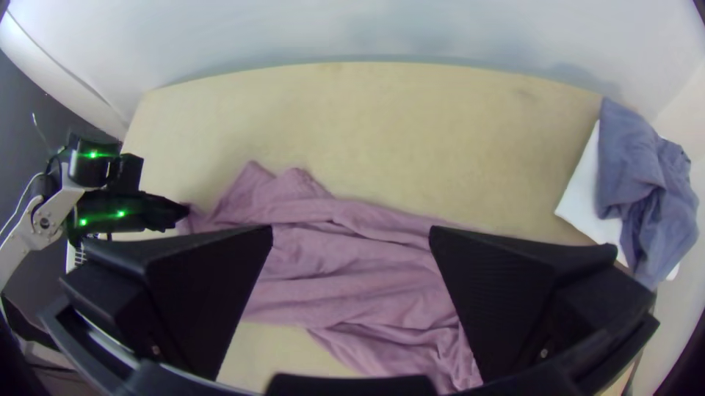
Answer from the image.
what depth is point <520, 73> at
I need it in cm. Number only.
31.0
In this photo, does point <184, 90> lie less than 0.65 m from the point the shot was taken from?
Yes.
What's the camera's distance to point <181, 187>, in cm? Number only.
36.6
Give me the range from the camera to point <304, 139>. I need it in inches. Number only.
13.5
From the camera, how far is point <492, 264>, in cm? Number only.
6.2
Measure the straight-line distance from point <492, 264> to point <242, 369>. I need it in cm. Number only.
36.7
